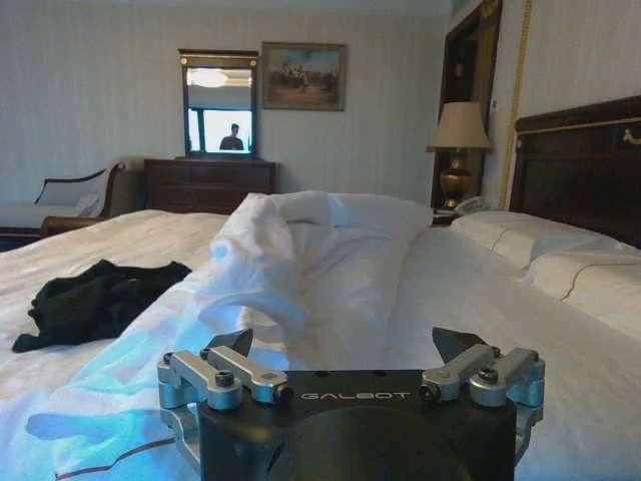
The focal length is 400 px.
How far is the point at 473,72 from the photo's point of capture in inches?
122.63

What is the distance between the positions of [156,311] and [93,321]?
0.32 m

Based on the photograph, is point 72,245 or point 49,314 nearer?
point 49,314

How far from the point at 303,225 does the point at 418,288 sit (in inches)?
18.79

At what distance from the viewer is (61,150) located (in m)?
3.84

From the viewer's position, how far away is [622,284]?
3.037ft

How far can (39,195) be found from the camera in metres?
3.88

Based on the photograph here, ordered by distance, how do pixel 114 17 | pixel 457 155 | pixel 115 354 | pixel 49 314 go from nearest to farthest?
1. pixel 115 354
2. pixel 49 314
3. pixel 457 155
4. pixel 114 17

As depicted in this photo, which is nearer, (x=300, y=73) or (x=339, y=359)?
(x=339, y=359)

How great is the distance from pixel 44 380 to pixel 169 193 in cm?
315.8

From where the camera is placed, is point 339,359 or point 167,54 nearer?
point 339,359

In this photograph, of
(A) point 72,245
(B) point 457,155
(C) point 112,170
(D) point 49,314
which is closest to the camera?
(D) point 49,314

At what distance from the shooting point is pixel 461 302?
104.6 cm

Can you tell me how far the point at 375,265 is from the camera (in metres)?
0.90

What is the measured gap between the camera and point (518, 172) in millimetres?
2196

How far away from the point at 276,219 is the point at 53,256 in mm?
932

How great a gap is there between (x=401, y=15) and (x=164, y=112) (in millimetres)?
2408

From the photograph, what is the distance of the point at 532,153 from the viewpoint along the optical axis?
6.850 ft

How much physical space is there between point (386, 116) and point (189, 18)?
2029 millimetres

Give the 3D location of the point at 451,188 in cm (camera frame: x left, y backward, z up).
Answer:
(-88.3, -269.8, 38.7)

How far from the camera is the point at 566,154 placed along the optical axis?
180.4 centimetres

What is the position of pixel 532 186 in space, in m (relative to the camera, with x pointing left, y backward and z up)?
(-1.118, -2.089, 0.312)

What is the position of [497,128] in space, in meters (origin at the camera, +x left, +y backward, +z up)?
(-1.148, -2.575, 0.765)
